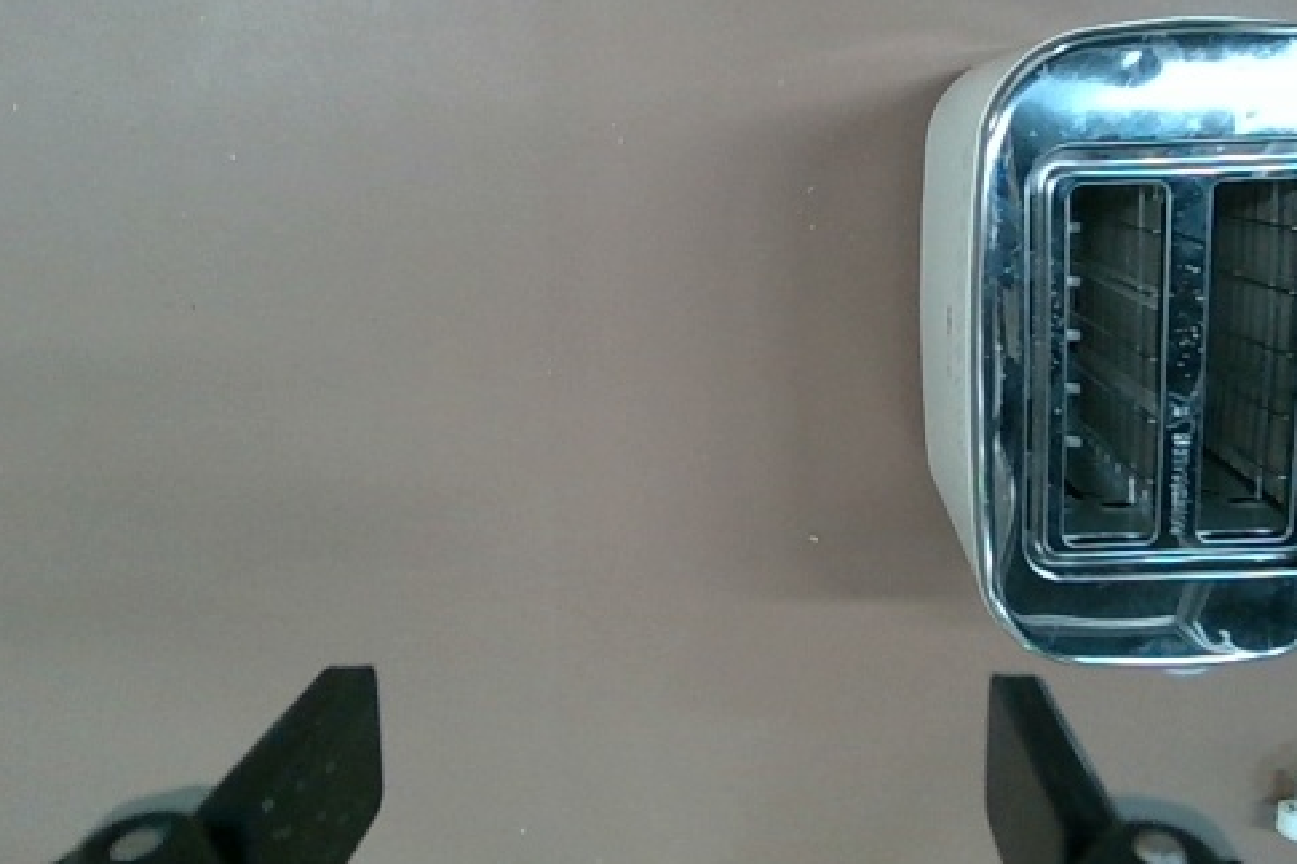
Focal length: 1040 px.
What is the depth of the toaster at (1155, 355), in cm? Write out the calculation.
Physical span ≈ 24.8 cm
Edge pixels: (1155, 22), (1155, 664)
Span in pixels = 664 - 22 = 642 px
Distance = focal length × physical span / span in pixels = 1040 × 24.8 / 642 = 40.2 cm
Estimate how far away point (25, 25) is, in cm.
55.1
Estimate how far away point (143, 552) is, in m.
0.60
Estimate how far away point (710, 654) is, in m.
0.60
